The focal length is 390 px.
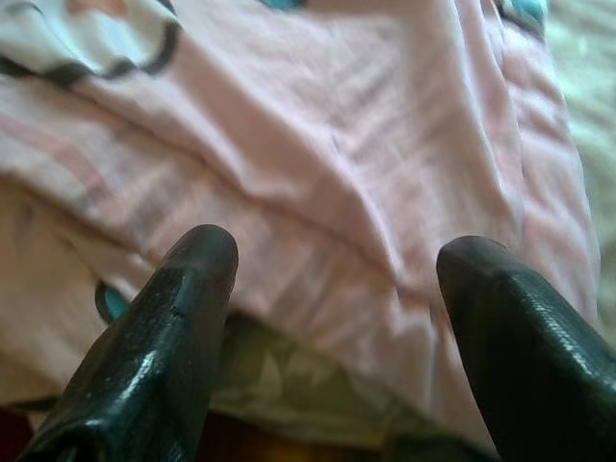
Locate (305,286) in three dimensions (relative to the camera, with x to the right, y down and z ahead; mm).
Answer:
(-1, 27, 189)

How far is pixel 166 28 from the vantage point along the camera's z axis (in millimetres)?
206

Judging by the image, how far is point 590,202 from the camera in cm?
21.5

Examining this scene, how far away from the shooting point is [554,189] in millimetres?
208

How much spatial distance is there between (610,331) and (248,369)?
194 millimetres

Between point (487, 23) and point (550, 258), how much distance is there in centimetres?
17.1

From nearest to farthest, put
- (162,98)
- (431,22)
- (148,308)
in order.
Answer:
(148,308) < (162,98) < (431,22)

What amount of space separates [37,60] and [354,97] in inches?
6.00

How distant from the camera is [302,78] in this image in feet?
0.705

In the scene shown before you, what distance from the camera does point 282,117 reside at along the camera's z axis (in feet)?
0.631

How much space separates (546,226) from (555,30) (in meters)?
0.189

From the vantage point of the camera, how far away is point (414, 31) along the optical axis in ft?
0.760

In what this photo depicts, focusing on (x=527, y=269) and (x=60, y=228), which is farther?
(x=60, y=228)

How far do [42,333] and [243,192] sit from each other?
106 mm

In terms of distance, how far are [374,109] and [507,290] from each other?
167 millimetres

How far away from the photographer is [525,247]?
0.192 meters

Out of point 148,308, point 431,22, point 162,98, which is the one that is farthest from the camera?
point 431,22

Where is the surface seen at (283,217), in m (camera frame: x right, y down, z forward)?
(-0.012, -0.006, 0.185)

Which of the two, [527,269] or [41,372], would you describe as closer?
[527,269]

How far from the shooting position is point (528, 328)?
6.3 centimetres

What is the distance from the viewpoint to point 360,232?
0.618 ft

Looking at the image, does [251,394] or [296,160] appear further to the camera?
[251,394]

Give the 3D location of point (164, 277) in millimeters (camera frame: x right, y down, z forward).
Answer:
(-27, 9, 72)
